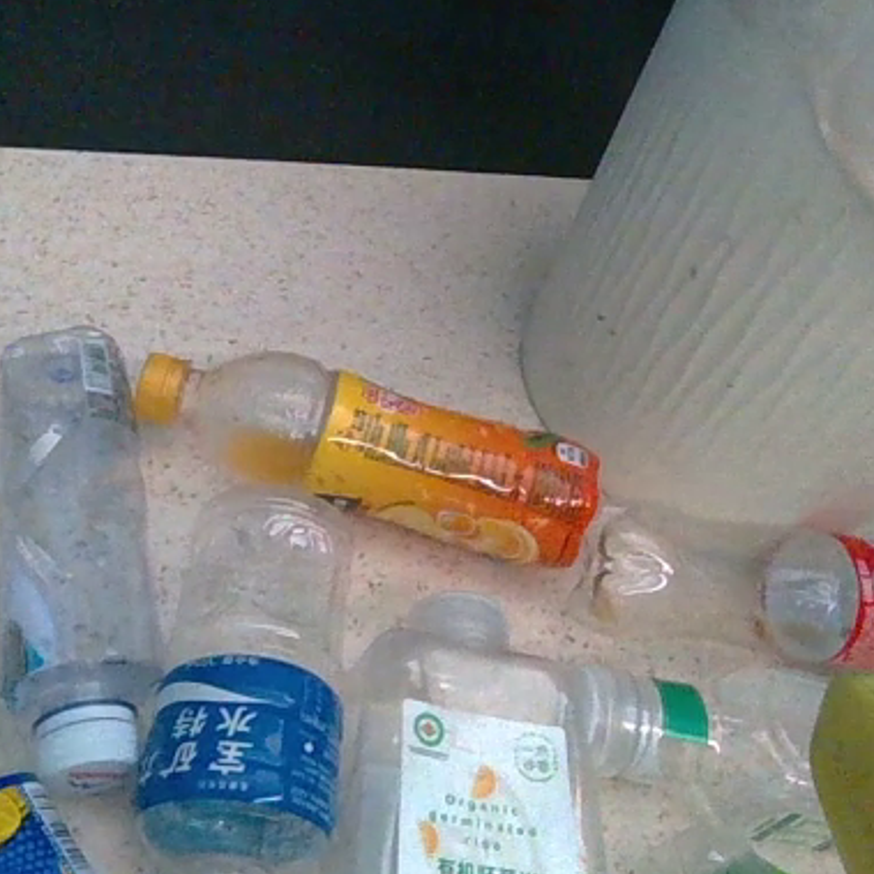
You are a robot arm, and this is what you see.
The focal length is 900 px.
With the blue-labelled bottle located at (243, 750) as the goal, is the required motion of the orange-capped bottle located at (508, 492) to the left or to the right in the image?

left

Looking at the frame, which way is the blue-labelled bottle located at (243, 750) from the orange-capped bottle located at (508, 492), up or down?

down

Hey, if I nudge the gripper 11 centimeters forward, are the fingertips going to end up past the orange-capped bottle located at (508, 492)?

No.

